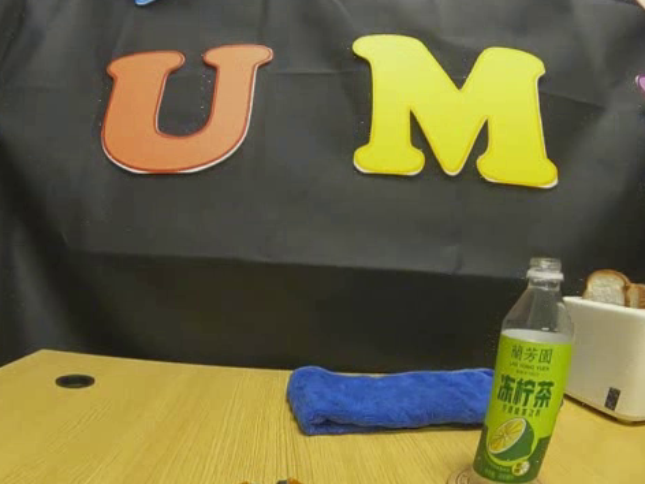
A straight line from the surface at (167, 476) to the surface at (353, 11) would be 0.845m long.
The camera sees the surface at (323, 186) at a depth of 0.659m.
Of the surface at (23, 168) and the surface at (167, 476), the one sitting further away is the surface at (23, 168).
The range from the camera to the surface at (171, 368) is 0.591m.
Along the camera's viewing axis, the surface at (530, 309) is 0.284m out.
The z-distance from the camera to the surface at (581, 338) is 0.515m.
